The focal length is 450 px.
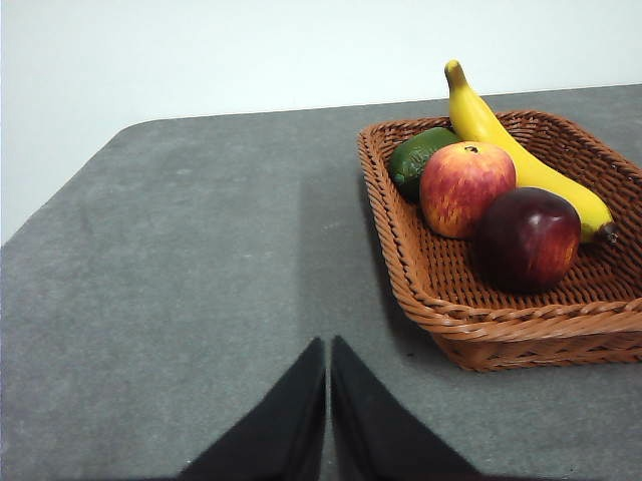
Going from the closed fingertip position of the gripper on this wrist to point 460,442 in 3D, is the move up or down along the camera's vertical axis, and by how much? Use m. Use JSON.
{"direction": "down", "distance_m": 0.069}

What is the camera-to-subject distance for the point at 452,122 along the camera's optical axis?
0.414 m

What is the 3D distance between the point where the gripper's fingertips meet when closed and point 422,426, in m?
0.046

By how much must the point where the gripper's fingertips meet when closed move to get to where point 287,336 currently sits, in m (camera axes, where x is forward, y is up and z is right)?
(0.169, -0.032, -0.027)

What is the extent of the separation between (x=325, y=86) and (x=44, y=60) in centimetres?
39.8

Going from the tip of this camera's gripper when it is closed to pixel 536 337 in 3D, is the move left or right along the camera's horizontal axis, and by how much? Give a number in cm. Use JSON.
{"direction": "right", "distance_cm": 9.3}

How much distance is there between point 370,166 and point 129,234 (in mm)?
223

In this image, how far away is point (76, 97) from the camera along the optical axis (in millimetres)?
673

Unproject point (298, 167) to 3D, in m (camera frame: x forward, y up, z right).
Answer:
(0.518, 0.084, -0.034)

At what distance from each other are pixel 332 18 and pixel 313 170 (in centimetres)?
26.9

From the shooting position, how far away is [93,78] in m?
0.661

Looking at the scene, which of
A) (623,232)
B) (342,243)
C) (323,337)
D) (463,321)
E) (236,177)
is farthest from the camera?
(236,177)

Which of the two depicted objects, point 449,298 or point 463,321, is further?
point 449,298

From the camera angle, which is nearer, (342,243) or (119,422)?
(119,422)

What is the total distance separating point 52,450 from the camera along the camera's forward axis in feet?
0.761

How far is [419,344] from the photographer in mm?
279

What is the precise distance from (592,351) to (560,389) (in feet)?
0.087

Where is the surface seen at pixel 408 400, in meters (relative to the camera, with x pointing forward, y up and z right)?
(0.246, -0.086, 0.043)

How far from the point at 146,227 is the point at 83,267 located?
0.067 m

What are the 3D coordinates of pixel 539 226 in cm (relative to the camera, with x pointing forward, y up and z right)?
(26.5, 0.8, 12.2)

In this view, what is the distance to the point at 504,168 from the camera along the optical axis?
32.2 centimetres

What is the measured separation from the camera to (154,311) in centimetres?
31.9

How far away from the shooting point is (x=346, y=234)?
39.2 cm

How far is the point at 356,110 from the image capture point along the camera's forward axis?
694 millimetres

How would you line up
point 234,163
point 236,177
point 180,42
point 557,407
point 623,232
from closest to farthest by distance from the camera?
point 557,407 → point 623,232 → point 236,177 → point 234,163 → point 180,42

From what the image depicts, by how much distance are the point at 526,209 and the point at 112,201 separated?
0.392 m
